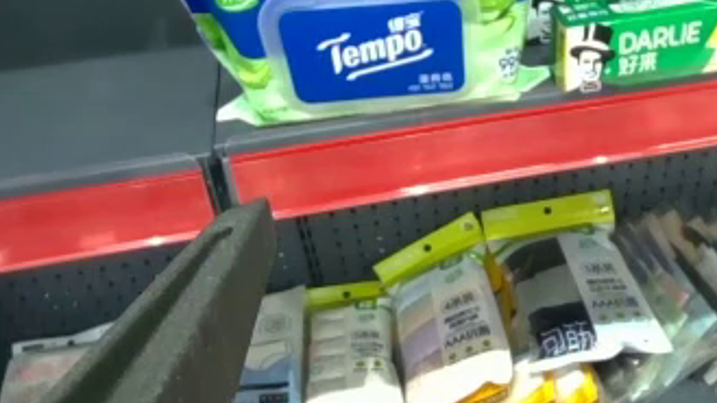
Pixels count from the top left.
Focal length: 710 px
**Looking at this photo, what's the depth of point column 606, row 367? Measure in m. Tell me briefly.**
Roughly 0.784 m.

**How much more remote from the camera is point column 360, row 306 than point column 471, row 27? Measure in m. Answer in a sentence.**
My estimate is 0.434 m.

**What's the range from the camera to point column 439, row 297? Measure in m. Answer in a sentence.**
It's 0.787 m away.

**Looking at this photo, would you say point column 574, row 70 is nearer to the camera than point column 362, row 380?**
yep

